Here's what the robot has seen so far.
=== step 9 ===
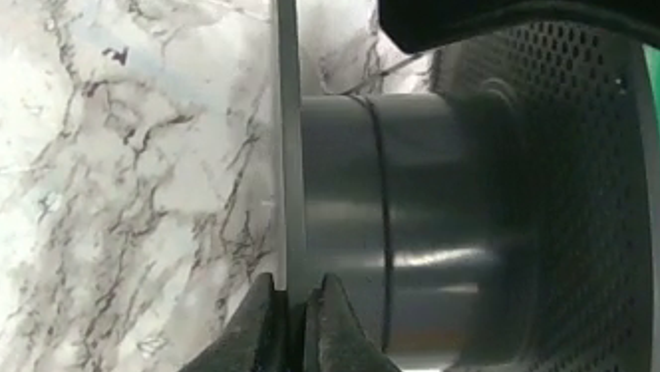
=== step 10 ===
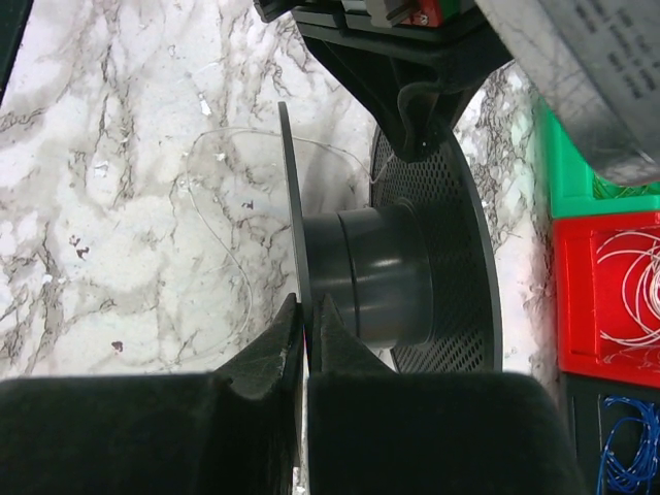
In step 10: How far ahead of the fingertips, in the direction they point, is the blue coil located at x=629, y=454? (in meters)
0.005m

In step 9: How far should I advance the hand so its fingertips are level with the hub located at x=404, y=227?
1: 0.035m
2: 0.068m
1

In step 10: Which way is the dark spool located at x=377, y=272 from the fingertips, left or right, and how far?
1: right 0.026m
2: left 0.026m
1

